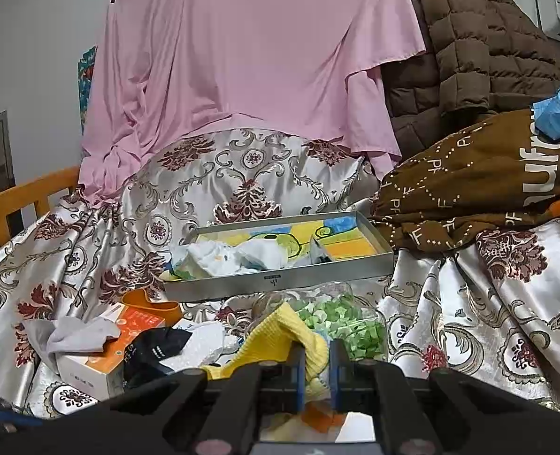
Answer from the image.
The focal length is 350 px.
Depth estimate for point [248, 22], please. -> Point [248, 22] sits about 1.120 m away.
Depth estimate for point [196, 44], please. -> Point [196, 44] sits about 1.134 m away.
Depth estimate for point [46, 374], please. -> Point [46, 374] sits about 0.294 m away.
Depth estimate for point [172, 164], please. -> Point [172, 164] sits about 0.864 m away.
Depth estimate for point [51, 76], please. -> Point [51, 76] sits about 1.215 m away.
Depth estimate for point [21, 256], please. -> Point [21, 256] sits about 0.494 m away.
